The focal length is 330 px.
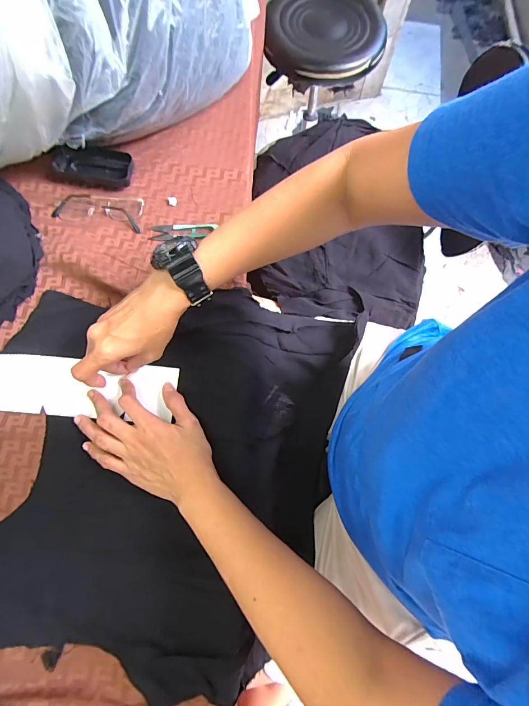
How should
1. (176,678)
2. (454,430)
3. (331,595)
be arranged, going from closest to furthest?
(454,430) → (331,595) → (176,678)

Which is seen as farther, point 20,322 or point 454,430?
point 20,322

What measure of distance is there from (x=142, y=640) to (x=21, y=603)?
0.465ft

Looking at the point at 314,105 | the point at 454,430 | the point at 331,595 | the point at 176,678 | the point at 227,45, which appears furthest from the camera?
the point at 314,105

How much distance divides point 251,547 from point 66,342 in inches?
13.15

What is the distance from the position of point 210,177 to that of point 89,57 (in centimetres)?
19.6

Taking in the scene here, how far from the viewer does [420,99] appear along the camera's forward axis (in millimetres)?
1431

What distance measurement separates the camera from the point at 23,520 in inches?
14.59

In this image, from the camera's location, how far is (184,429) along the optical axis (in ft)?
1.230

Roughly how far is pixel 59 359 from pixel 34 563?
0.750 feet

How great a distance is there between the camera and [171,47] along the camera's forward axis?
41.2cm

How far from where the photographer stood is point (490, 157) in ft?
0.638

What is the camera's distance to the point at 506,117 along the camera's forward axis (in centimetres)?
18.4

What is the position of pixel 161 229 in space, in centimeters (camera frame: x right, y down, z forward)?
(-15.1, -18.0, 48.4)

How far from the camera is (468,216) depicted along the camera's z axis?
0.232m

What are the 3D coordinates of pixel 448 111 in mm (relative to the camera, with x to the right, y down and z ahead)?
(123, -161, 221)

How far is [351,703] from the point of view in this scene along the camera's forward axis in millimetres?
223

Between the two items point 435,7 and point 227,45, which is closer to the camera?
point 227,45

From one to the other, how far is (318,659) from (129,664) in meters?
0.207

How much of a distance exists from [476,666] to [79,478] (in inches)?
15.69

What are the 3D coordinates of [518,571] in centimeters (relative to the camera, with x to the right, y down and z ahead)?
(15.4, 13.2, 20.0)

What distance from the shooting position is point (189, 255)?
31.5 cm

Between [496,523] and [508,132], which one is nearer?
[508,132]
